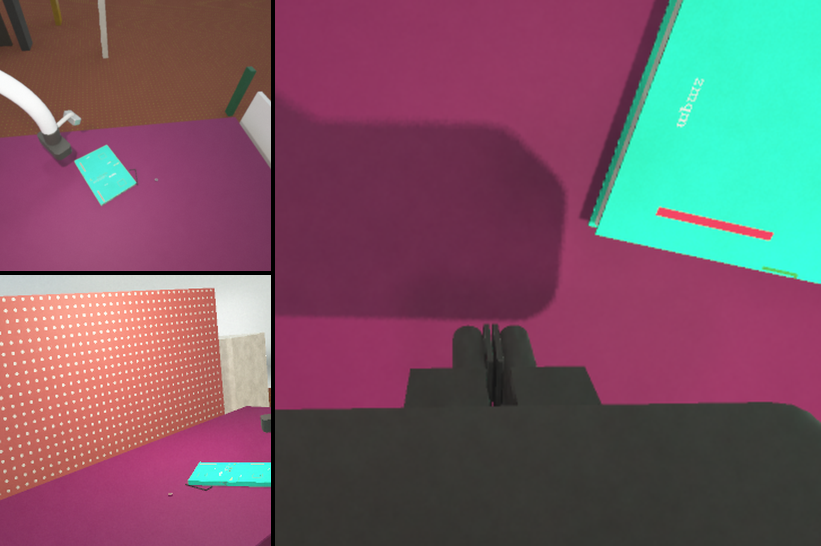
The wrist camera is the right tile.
Q: Tell me if point <459, 32> is nearer to the camera than 0.09 m.
A: No
Q: Nearer to camera: point <456, 108>, or point <544, 243>?
A: point <456, 108>
Q: I'd like the distance from the camera to point <626, 99>. [m]
A: 0.148
Q: Distance between point <456, 108> and point <395, 214> please
[m]
A: 0.047
Q: Distance between point <539, 211> and point <372, 214> please
[m]
A: 0.067
Q: How long would a straight line from point <544, 243> to point <626, 99> be (m)?
A: 0.059
Q: How far away from the viewer does point <395, 214> sit (m)?
A: 0.150
